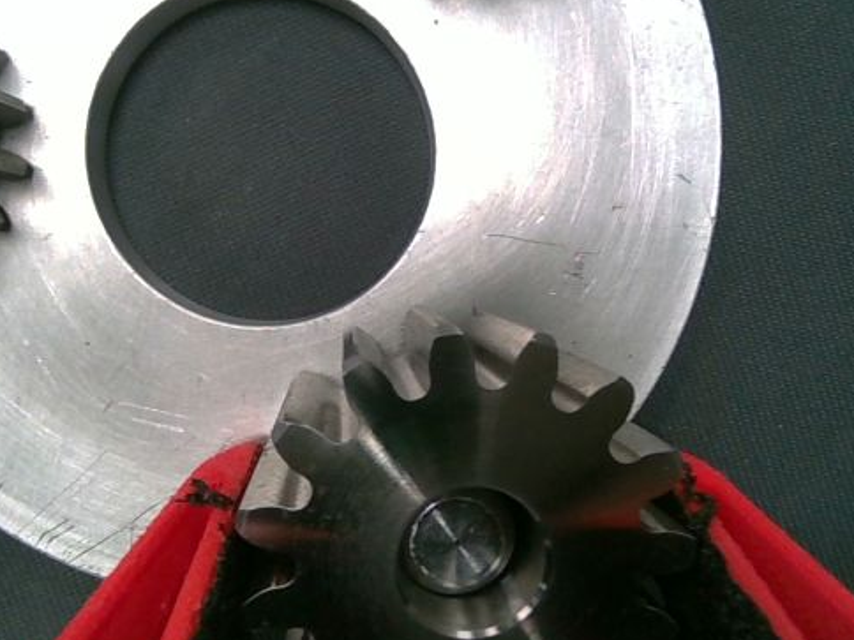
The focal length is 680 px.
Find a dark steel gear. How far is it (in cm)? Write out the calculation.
Location: (466, 529)
Edges: (239, 515), (662, 515)
Size in pixels = 662 - 239 = 423 px
Physical size: about 4.6 cm
Distance = focal length * physical size / size in pixels = 680 * 4.6 / 423 = 7.4 cm
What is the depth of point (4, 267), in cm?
9.8
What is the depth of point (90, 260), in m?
0.10
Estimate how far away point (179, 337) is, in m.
0.10
